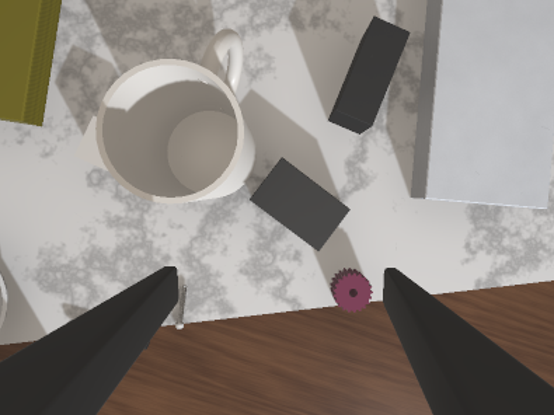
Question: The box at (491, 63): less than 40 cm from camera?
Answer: yep

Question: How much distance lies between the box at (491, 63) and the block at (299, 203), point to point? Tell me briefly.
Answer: Roughly 17.4 cm in a straight line.

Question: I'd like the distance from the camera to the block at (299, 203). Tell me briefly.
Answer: About 26.4 cm.

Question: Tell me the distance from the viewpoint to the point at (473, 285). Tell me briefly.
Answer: About 29.6 cm.

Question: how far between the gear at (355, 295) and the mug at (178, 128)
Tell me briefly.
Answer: About 18.4 cm.

